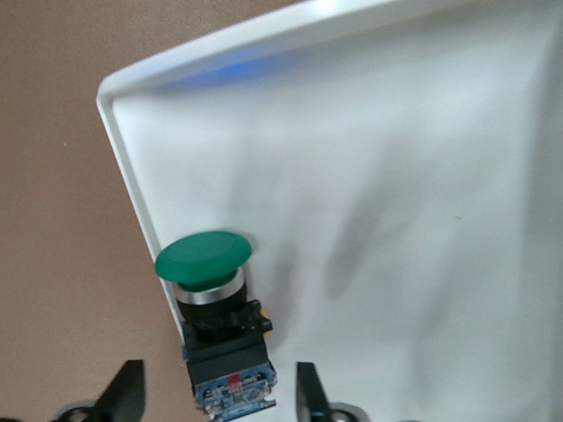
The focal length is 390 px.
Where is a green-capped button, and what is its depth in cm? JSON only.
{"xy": [200, 261], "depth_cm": 19.3}
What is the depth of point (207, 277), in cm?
19.0
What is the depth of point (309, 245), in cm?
23.3
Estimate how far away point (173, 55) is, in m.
0.197
